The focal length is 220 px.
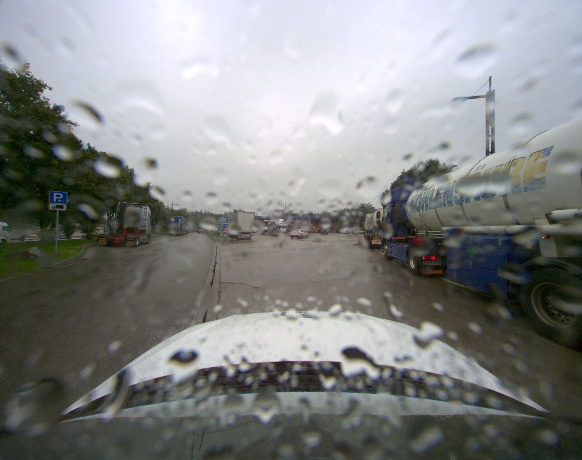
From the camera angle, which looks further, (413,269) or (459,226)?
(413,269)

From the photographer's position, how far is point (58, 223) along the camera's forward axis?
712 inches

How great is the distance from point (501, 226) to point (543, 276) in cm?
115

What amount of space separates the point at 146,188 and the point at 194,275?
32.3 meters

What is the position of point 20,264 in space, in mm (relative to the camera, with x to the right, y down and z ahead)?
(-10224, 1327, 8105)

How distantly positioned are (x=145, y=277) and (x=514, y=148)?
9.71 m

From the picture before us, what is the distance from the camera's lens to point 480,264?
14.5 ft

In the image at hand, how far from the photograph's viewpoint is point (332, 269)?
829 centimetres

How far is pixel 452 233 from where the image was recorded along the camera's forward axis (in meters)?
5.50

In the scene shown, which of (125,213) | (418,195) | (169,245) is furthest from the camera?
(169,245)

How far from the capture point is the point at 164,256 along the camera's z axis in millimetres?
44017

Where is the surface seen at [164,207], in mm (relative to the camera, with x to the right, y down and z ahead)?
(-26623, -4255, 44252)

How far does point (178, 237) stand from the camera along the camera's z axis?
4563cm

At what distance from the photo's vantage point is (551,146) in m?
3.24

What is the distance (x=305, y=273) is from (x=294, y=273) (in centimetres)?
39

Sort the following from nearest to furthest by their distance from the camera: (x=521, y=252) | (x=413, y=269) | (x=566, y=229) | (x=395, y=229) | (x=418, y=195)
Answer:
(x=566, y=229), (x=521, y=252), (x=413, y=269), (x=418, y=195), (x=395, y=229)

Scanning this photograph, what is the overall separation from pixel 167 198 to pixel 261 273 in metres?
45.4

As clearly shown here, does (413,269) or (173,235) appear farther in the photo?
(173,235)

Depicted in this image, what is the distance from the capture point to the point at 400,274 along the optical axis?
24.3 feet

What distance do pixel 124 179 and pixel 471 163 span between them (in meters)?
29.3

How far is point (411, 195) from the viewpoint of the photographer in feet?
27.5

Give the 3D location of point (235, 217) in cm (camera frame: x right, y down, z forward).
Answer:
(-852, -157, 3105)

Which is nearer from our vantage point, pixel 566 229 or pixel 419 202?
pixel 566 229
